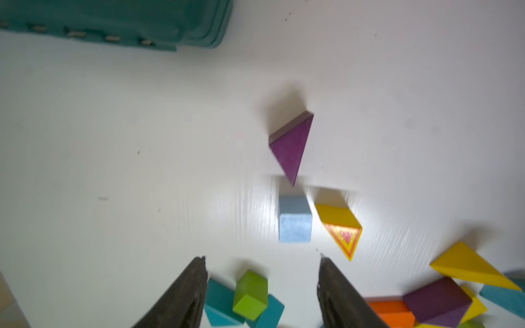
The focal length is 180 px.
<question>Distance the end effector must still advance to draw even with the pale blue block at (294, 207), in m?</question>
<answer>0.072 metres.</answer>
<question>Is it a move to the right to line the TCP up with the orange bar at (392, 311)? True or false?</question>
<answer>True.</answer>
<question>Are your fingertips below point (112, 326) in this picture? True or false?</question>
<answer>False.</answer>
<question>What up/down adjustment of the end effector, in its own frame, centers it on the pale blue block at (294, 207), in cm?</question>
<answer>Down by 2.3 centimetres.</answer>
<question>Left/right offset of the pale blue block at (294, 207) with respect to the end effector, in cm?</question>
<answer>Right by 3.0 centimetres.</answer>
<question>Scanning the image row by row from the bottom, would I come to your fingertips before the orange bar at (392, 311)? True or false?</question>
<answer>False.</answer>
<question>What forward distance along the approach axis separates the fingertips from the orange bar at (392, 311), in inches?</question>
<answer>2.4 inches.</answer>
